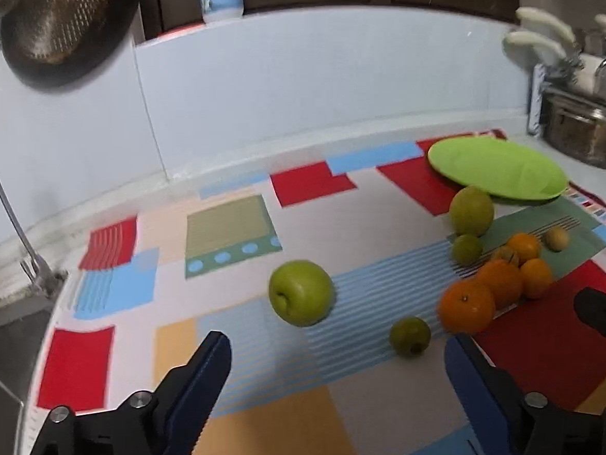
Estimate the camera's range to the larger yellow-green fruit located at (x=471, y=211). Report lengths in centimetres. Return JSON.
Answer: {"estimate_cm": 29.1}
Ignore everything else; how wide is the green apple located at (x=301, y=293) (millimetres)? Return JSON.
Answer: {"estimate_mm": 51}
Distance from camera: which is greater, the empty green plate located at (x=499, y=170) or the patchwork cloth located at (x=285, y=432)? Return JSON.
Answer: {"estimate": "empty green plate"}
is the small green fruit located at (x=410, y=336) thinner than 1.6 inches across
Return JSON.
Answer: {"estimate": true}
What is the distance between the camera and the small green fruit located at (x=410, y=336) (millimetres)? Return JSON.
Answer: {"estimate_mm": 199}
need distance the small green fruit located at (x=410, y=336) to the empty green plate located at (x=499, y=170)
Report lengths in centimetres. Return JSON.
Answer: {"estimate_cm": 35.2}
